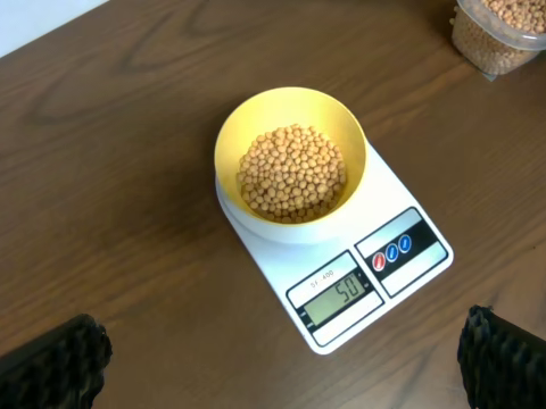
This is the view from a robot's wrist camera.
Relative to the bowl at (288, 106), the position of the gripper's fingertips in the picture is lower.
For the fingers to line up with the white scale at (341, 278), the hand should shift 5 cm to the right.
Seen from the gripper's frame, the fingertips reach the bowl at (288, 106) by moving 0 cm to the right, 1 cm up and 26 cm forward.
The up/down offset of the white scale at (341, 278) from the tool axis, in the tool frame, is 13 cm down.
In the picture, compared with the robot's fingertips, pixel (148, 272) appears higher.
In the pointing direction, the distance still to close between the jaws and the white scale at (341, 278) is 19 cm.
